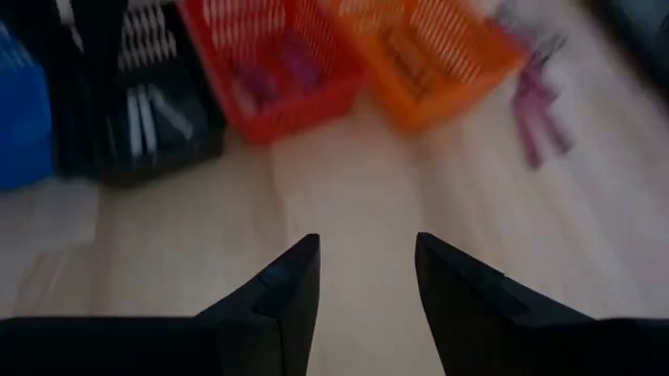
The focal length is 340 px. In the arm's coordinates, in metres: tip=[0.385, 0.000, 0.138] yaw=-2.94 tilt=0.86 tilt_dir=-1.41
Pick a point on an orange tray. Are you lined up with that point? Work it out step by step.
Orange tray: at (419, 47)
Spot straight below the gripper: (346, 314)
Gap right in the image ≈ 0.077 m
Gap up in the image ≈ 0.259 m
Image right, in the arm's axes = (cos(yaw), sin(yaw)) = (cos(-2.94), sin(-2.94)) = (-0.980, -0.200)
Image up, in the arm's axes = (-sin(yaw), cos(yaw)) = (0.200, -0.980)
Move = gap right * image right + gap up * image up = 0.077 * (-0.980, -0.200) + 0.259 * (0.200, -0.980) = (-0.024, -0.269) m
Target = tip + move = (0.385, 0.000) + (-0.024, -0.269) = (0.361, -0.269) m
Distance to move = sqrt((-0.024)^2 + (-0.269)^2) = 0.270 m
Lined up (within 0.02 m)? 0.270 >= 0.02, so no
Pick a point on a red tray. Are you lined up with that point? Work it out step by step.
Red tray: at (278, 68)
Spot straight below the gripper: (346, 314)
Gap right in the image ≈ -0.064 m
Gap up in the image ≈ 0.224 m
Image right, in the arm's axes = (cos(yaw), sin(yaw)) = (cos(-2.94), sin(-2.94)) = (-0.980, -0.200)
Image up, in the arm's axes = (-sin(yaw), cos(yaw)) = (0.200, -0.980)
Move = gap right * image right + gap up * image up = -0.064 * (-0.980, -0.200) + 0.224 * (0.200, -0.980) = (0.108, -0.207) m
Target = tip + move = (0.385, 0.000) + (0.108, -0.207) = (0.493, -0.207) m
Distance to move = sqrt(0.108^2 + (-0.207)^2) = 0.233 m
Lined up (within 0.02 m)? 0.233 >= 0.02, so no
